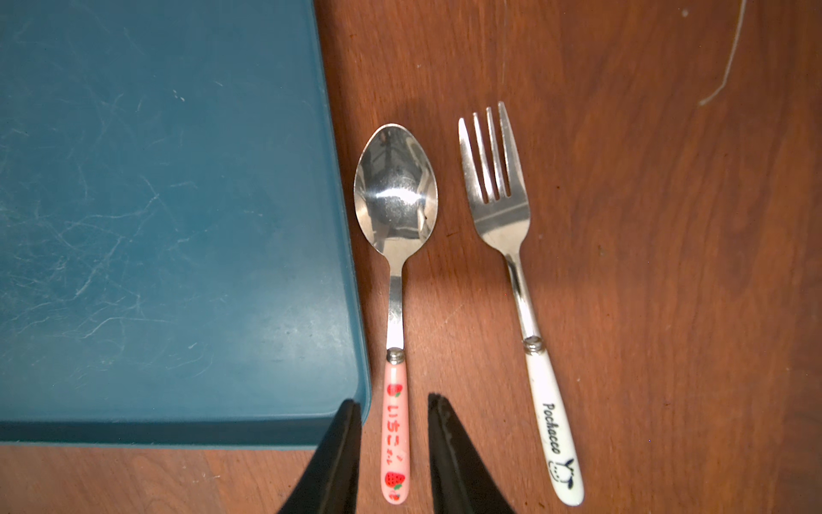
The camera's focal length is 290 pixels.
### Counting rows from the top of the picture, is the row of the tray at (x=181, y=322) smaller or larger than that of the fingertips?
smaller

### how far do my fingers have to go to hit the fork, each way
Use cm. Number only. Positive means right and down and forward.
[4.2, -4.9, 5.3]

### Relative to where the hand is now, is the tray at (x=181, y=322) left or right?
left

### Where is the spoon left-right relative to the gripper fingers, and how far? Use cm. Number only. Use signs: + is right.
-0.2

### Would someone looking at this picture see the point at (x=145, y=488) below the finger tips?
yes

